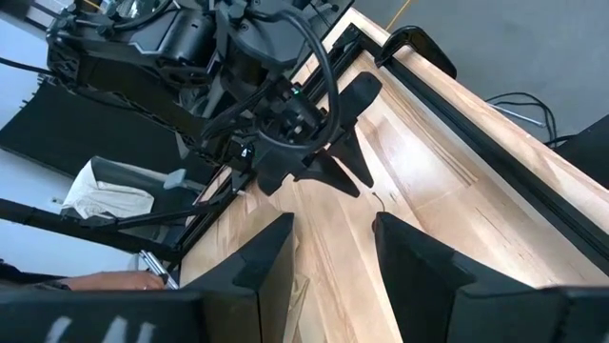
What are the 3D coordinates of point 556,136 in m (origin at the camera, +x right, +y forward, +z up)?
(0.880, 1.090, 0.127)

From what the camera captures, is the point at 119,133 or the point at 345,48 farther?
the point at 119,133

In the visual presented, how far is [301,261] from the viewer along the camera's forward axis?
0.480 meters

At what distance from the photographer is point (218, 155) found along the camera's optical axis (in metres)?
0.681

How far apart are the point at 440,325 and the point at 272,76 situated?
26.6 cm

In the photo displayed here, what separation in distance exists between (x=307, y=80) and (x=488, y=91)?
1065 millimetres

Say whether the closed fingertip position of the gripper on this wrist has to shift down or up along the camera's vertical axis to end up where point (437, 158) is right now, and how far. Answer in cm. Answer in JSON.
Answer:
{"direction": "up", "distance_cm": 3.5}

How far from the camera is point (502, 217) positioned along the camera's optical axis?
28.9 centimetres

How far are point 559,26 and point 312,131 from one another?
1496 mm

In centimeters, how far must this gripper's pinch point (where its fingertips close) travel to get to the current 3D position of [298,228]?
42.2

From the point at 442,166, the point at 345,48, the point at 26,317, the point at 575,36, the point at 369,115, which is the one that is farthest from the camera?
the point at 575,36

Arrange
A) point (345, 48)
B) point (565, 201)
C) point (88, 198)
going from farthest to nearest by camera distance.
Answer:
point (88, 198) > point (345, 48) > point (565, 201)

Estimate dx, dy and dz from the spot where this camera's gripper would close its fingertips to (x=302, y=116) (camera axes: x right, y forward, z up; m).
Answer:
(-0.018, 0.201, 0.074)

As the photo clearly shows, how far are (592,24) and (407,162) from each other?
133.2 centimetres

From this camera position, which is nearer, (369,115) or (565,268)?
(565,268)

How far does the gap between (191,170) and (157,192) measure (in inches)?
13.15

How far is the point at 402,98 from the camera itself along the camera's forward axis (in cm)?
46.1

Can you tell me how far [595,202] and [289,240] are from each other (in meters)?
0.279

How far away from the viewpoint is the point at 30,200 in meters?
2.806

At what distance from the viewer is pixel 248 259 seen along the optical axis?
0.070 m

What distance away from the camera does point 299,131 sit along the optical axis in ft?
1.035

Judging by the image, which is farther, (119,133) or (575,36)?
(119,133)

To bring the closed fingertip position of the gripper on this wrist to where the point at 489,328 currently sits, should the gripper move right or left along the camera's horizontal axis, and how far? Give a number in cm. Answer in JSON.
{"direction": "right", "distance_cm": 1.8}

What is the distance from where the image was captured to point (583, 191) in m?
0.250

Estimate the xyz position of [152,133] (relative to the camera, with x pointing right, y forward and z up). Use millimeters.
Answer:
(-1688, 3290, 413)

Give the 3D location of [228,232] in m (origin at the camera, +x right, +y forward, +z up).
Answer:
(-0.187, 0.712, -0.138)

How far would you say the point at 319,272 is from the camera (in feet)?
1.453
